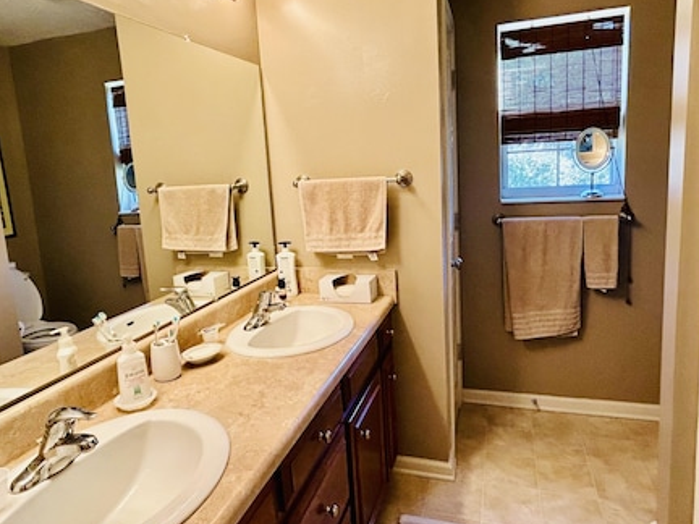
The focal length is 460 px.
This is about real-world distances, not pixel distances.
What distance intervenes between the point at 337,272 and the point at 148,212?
867 millimetres

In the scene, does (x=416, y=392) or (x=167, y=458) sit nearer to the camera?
(x=167, y=458)

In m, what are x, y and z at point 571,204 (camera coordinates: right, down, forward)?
(1.14, -0.30, 2.34)

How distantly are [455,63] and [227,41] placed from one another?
119 centimetres

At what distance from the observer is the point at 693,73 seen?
1286mm

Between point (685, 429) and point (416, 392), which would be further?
point (416, 392)

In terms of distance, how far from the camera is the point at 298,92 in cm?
194

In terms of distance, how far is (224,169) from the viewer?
5.98 ft

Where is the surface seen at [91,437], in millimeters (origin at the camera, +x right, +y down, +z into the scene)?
(-525, 354, 953)

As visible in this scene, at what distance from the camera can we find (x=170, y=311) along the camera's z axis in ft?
4.93

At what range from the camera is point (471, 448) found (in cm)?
233

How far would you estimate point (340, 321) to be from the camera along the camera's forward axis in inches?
69.1

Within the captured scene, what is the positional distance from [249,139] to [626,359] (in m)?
2.21

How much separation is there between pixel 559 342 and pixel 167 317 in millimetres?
2036

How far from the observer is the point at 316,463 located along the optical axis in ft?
3.99

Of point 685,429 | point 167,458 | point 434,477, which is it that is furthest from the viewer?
point 434,477

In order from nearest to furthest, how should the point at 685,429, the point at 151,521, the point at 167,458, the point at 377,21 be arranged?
the point at 151,521 → the point at 167,458 → the point at 685,429 → the point at 377,21

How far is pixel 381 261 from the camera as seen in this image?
2.00m

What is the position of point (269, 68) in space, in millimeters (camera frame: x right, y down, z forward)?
(-351, -849, 1957)

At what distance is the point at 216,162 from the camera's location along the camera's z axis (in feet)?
5.85

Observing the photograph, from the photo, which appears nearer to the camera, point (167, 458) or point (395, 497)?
point (167, 458)

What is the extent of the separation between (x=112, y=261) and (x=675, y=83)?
1782 millimetres

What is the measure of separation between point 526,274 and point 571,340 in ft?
1.49
